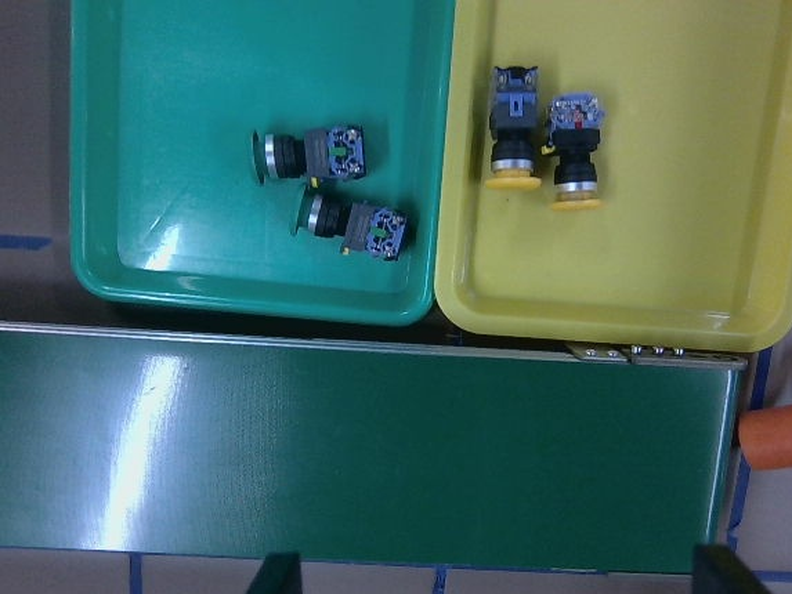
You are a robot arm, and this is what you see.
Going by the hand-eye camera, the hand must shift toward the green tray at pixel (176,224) up.
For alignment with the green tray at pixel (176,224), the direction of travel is left.
